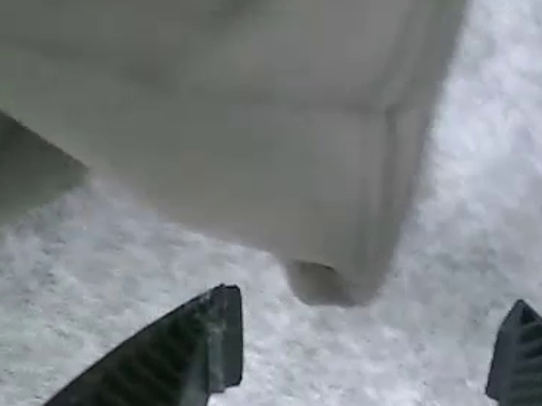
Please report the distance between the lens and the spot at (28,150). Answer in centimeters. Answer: 14.8 centimeters
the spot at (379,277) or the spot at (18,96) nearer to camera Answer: The spot at (18,96)
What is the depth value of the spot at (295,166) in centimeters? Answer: 13.7 centimeters
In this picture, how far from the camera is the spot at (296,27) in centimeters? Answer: 12.6 centimeters
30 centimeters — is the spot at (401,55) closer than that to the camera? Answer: Yes
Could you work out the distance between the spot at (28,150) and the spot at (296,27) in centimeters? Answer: 6.6 centimeters
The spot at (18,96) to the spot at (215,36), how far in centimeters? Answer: 4.2 centimeters
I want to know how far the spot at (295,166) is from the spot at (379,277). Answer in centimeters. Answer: 4.8 centimeters
